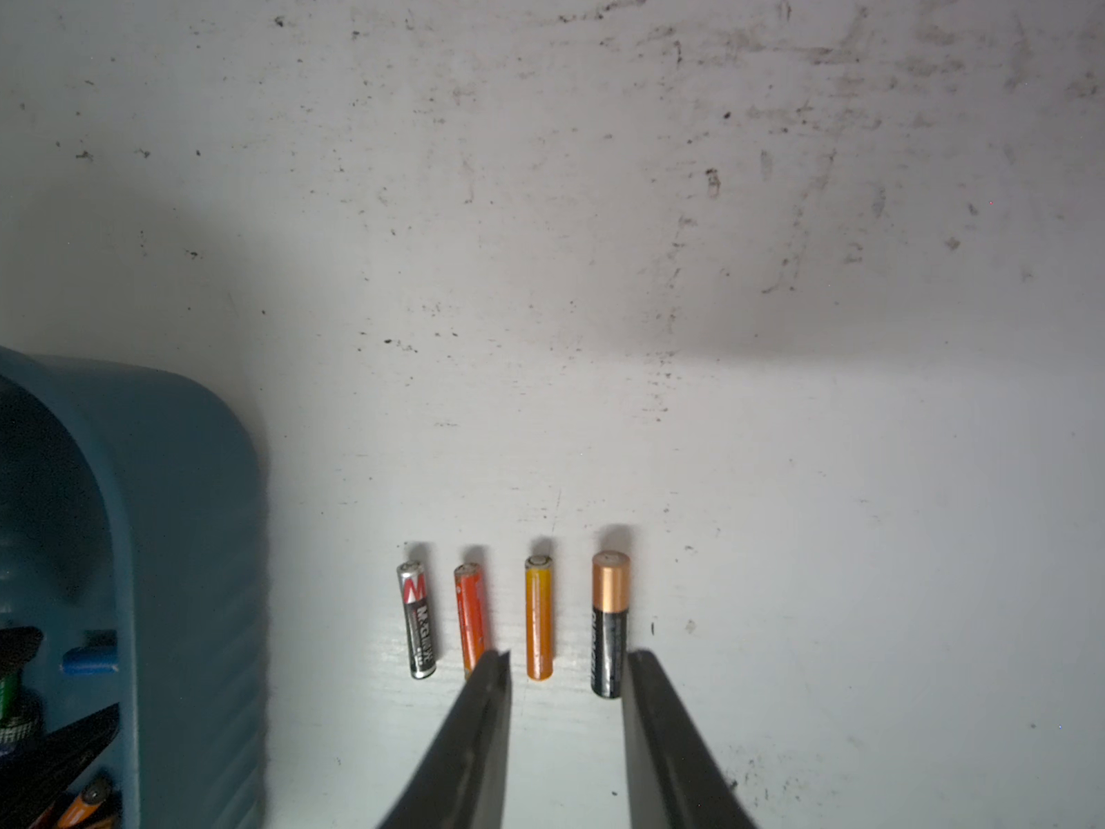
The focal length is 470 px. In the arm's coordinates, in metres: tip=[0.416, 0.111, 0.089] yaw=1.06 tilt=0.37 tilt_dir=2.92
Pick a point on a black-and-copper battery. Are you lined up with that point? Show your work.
Black-and-copper battery: pixel (612, 574)
Spot straight below the gripper: (581, 531)
Offset right in the picture ~ 0.011 m
Offset up in the picture ~ -0.010 m
Picture right, in the arm's axes = (cos(yaw), sin(yaw)) = (cos(1.06), sin(1.06)) = (0.489, 0.872)
Picture up, in the arm's axes = (-sin(yaw), cos(yaw)) = (-0.872, 0.489)
Move = offset right * picture right + offset up * picture up = 0.011 * (0.489, 0.872) + (-0.010) * (-0.872, 0.489) = (0.014, 0.005) m
Target = tip + move = (0.416, 0.111) + (0.014, 0.005) = (0.430, 0.116) m
Distance to move = sqrt(0.014**2 + 0.005**2) = 0.015 m
Lined up (within 0.02 m)? 0.015 < 0.02, so yes
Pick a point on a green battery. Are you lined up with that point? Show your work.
Green battery: pixel (4, 683)
Spot straight below the gripper: (581, 531)
Offset right in the picture ~ -0.257 m
Offset up in the picture ~ -0.075 m
Picture right, in the arm's axes = (cos(yaw), sin(yaw)) = (cos(1.06), sin(1.06)) = (0.489, 0.872)
Picture up, in the arm's axes = (-sin(yaw), cos(yaw)) = (-0.872, 0.489)
Move = offset right * picture right + offset up * picture up = -0.257 * (0.489, 0.872) + (-0.075) * (-0.872, 0.489) = (-0.060, -0.261) m
Target = tip + move = (0.416, 0.111) + (-0.060, -0.261) = (0.356, -0.150) m
Distance to move = sqrt((-0.060)**2 + (-0.261)**2) = 0.268 m
Lined up (within 0.02 m)? 0.268 >= 0.02, so no
